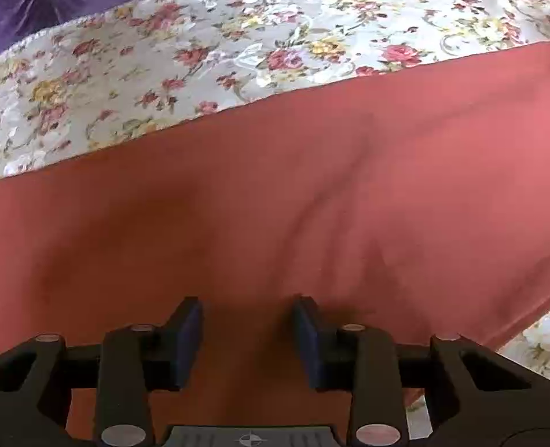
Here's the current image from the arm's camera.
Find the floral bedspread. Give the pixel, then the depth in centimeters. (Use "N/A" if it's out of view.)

(253, 14), 32.7 cm

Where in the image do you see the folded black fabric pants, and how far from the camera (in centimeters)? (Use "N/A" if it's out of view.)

N/A

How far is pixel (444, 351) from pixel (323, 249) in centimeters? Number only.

9.8

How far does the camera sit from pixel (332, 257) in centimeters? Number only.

18.1

